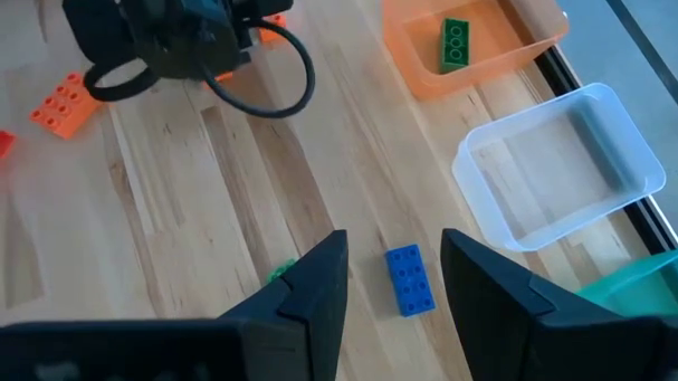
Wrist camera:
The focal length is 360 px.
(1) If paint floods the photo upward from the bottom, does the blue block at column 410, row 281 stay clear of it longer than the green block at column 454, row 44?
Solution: no
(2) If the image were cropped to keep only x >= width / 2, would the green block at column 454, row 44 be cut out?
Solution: no
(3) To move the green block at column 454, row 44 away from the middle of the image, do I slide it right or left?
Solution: right
